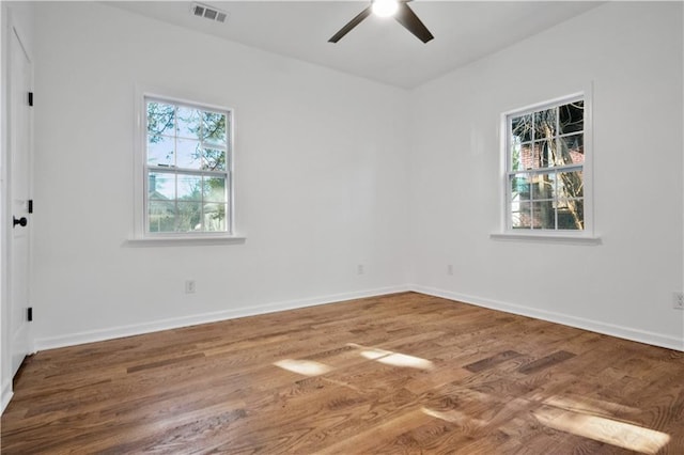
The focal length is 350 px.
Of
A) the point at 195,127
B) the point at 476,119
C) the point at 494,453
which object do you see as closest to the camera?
the point at 494,453

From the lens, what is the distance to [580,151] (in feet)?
10.9

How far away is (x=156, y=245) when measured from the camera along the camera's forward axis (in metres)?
3.22

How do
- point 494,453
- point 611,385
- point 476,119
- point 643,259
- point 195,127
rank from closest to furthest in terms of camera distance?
point 494,453 < point 611,385 < point 643,259 < point 195,127 < point 476,119

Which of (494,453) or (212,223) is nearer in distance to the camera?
(494,453)

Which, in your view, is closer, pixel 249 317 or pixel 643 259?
pixel 643 259

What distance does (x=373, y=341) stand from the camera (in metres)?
2.86

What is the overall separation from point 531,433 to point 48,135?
378 centimetres

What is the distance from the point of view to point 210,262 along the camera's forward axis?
11.5 feet

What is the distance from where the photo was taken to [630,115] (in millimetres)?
2936

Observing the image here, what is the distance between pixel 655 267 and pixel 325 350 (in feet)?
8.86

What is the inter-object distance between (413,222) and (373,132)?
136 centimetres

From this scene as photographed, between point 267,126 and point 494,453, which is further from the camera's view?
point 267,126

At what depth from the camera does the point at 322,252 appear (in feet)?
13.9

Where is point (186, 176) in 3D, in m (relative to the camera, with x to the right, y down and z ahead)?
(-1.52, -0.50, 3.44)

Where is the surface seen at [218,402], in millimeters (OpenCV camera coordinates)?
(-663, 939, 1895)

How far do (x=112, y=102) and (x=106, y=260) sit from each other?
135cm

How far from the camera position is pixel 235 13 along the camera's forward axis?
3148mm

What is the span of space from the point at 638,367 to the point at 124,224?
4038 mm

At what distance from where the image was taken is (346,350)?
265 cm

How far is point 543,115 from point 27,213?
15.2 ft

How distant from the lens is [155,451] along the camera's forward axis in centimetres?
149

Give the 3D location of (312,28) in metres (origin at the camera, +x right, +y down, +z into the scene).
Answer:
(-0.29, -1.93, 3.42)
